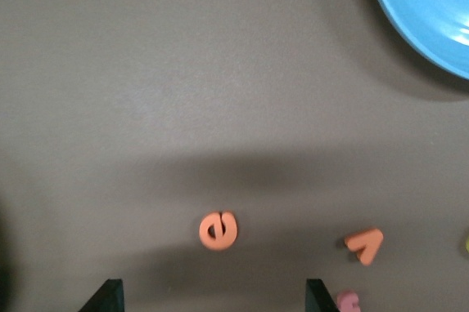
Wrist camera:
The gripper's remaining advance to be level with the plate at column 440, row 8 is 6 cm.
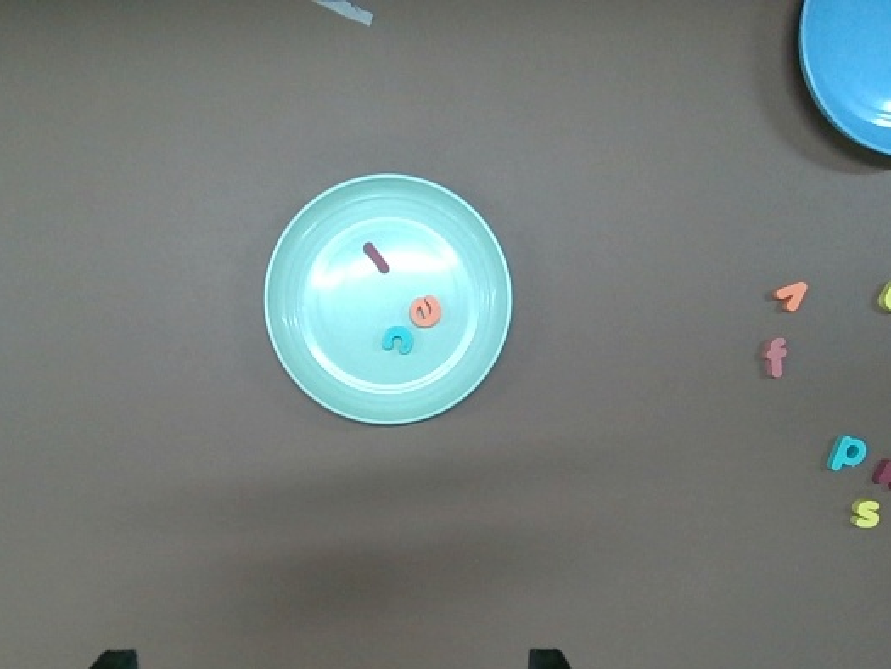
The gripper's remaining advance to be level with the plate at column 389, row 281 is 39 cm.
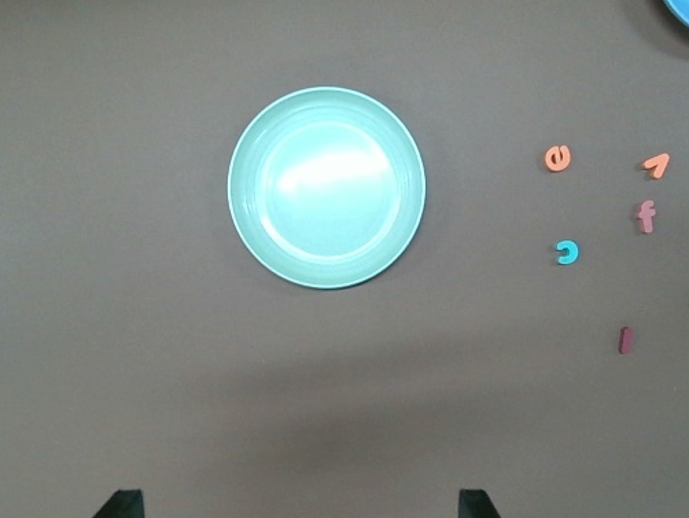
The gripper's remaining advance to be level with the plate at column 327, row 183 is 40 cm.
